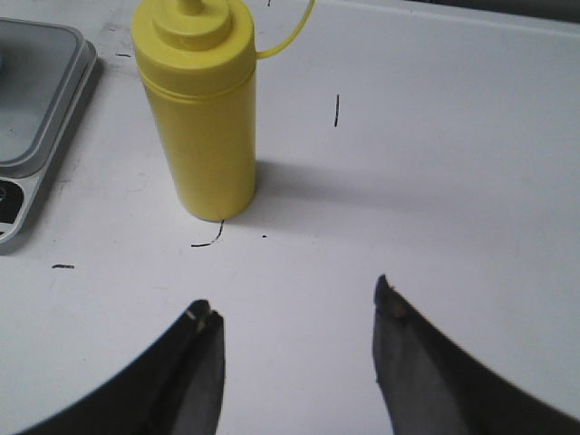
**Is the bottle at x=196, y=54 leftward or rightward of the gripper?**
left

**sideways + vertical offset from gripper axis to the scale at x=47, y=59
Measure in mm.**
202 mm to the left and 55 mm up

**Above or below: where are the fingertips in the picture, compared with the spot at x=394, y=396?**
above

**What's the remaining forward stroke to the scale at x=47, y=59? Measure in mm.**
289 mm

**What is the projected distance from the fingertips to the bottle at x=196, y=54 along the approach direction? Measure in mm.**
127 mm

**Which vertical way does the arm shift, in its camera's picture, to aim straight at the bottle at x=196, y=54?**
up

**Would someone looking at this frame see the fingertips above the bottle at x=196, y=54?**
no

